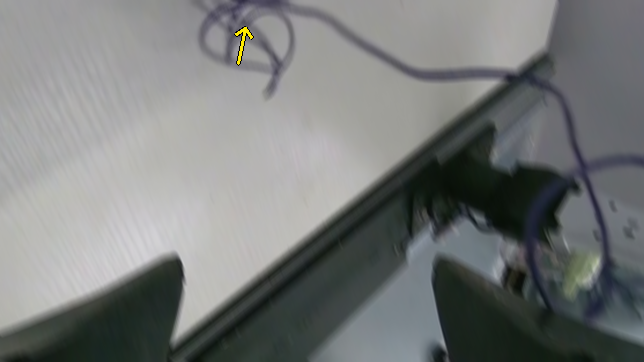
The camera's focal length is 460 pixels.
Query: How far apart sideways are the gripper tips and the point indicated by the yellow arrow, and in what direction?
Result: That's 1.5 inches left.
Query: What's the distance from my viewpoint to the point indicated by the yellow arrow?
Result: Its depth is about 10.8 inches.
